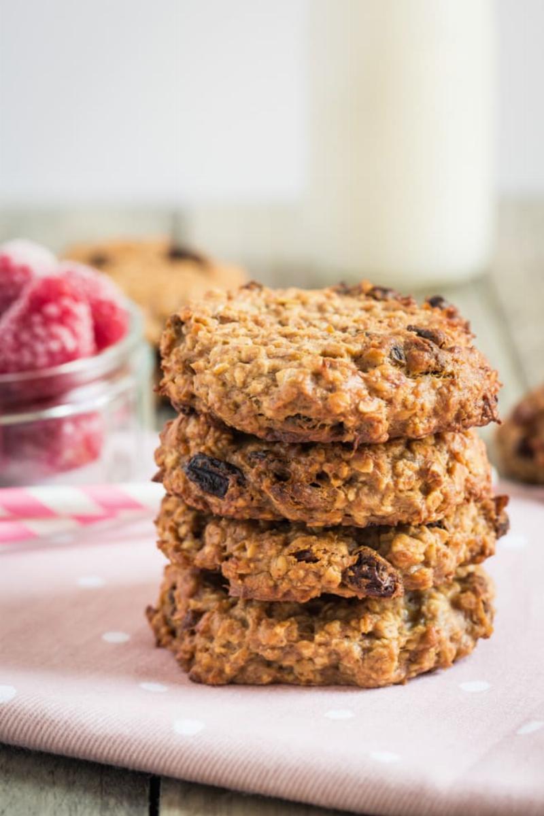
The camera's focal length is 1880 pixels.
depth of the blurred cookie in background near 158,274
Around 60.1 cm

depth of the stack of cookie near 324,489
Around 34.7 cm

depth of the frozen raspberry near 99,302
Around 48.3 cm

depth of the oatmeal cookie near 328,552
Around 35.2 cm

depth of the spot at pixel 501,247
Around 70.4 cm

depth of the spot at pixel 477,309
Around 63.4 cm

